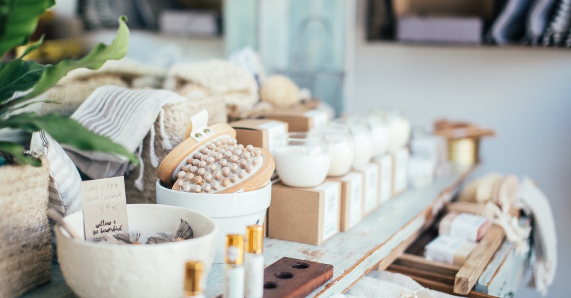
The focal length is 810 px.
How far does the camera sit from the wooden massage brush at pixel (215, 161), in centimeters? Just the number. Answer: 100.6
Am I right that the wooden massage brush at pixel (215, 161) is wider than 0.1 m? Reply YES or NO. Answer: NO
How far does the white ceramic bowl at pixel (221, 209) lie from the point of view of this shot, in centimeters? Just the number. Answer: 96.9
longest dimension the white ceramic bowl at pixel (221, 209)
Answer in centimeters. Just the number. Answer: 13.3
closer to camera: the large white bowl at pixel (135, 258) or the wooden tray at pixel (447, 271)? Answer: large white bowl
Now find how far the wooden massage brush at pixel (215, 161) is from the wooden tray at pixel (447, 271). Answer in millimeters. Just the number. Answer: 378
